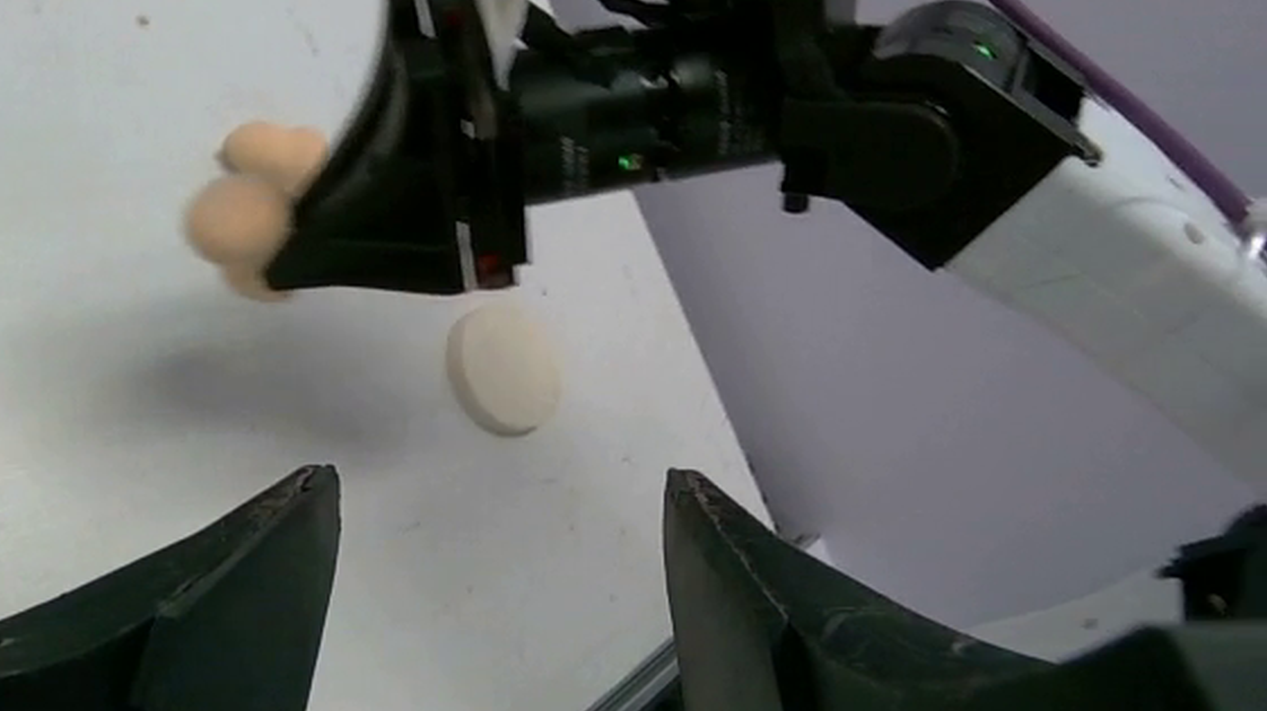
The width across the round puff near (238, 220) works out to 3.7 cm.
From the viewpoint of this photo, the round puff near (238, 220) is 31.8 cm away.
